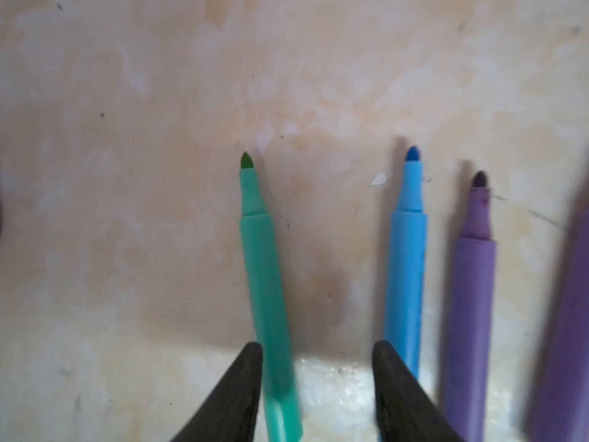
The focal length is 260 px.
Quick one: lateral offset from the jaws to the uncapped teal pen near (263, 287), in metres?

left: 0.022

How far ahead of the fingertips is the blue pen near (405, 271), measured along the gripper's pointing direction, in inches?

0.8

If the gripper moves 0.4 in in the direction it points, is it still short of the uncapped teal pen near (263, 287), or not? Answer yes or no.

Yes.

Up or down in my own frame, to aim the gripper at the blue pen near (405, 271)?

up

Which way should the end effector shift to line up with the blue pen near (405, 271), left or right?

right

